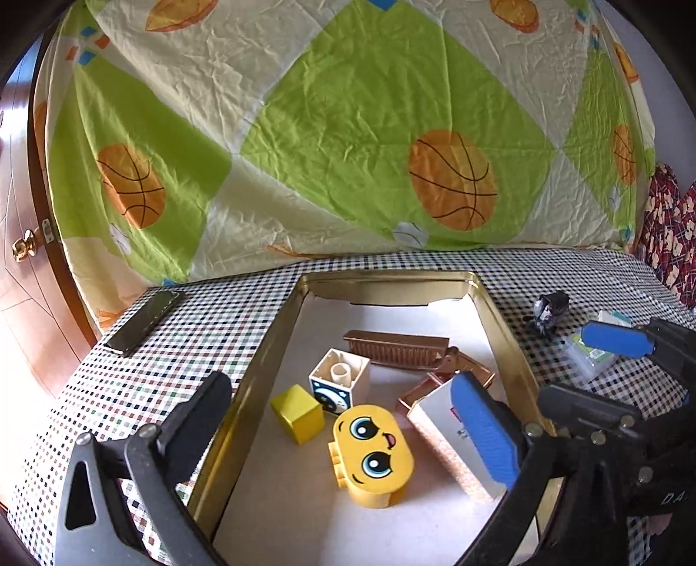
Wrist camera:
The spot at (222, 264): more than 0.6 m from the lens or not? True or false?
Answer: false
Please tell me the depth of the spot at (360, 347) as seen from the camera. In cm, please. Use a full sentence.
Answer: Looking through the camera, the spot at (360, 347) is about 22.5 cm away.
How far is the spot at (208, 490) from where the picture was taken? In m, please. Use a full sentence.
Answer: The camera sees the spot at (208, 490) at a depth of 0.108 m.
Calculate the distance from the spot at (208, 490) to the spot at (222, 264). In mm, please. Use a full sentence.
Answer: The real-world distance between the spot at (208, 490) and the spot at (222, 264) is approximately 354 mm.
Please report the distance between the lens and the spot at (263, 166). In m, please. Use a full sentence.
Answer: The z-distance from the camera to the spot at (263, 166) is 0.335 m.
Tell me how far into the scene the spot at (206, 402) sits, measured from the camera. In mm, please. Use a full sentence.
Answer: The camera sees the spot at (206, 402) at a depth of 83 mm.
